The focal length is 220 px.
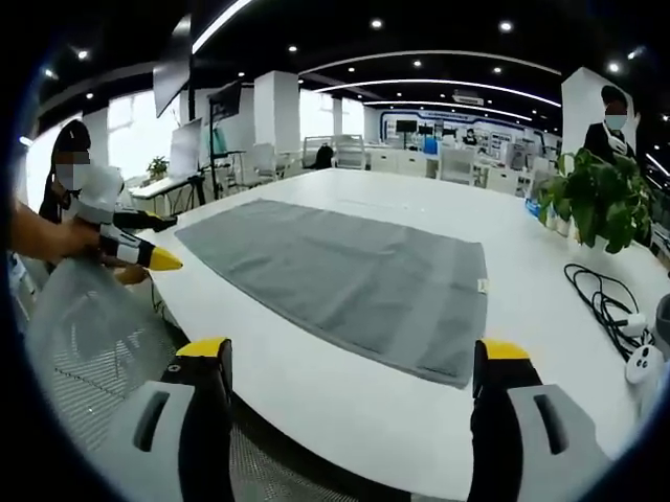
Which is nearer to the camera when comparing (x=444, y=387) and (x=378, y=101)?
(x=444, y=387)

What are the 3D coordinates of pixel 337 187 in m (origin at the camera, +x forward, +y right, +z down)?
(0.866, -0.034, -0.227)

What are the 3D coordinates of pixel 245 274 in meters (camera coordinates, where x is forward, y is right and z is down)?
(0.333, -0.164, 0.049)

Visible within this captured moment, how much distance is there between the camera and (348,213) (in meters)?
0.580

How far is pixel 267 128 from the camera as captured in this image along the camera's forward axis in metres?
4.058

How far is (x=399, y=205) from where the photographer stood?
0.647 metres

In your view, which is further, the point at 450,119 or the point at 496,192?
the point at 450,119

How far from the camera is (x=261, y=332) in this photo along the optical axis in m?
0.232

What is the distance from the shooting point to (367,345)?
0.218 meters

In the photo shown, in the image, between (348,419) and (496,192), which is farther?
(496,192)

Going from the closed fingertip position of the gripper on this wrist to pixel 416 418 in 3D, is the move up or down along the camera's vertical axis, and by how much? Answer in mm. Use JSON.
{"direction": "down", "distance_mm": 95}

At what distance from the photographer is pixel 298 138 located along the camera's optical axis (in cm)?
461.2

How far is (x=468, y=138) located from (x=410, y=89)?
7.351 ft

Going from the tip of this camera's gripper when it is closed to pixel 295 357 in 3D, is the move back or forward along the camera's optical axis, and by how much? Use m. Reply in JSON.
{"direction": "forward", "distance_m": 0.077}

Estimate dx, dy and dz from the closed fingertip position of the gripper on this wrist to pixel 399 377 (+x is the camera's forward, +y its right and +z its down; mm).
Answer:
(54, 40, 73)

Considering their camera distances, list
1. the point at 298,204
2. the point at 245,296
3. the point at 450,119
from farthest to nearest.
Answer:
the point at 450,119 > the point at 298,204 > the point at 245,296

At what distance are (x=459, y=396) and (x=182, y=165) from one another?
1.160 metres

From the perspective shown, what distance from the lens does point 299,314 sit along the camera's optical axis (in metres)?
0.260

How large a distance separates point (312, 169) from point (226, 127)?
2824 mm

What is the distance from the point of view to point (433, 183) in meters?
0.987

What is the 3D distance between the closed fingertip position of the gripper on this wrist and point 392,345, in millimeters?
110

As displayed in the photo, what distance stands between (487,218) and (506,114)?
680.0 centimetres

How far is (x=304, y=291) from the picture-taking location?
300mm

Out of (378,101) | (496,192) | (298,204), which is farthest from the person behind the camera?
(378,101)

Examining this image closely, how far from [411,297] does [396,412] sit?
16.3 centimetres

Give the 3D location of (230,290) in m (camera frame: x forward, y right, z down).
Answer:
(0.298, -0.174, 0.070)

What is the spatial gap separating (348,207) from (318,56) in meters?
4.753
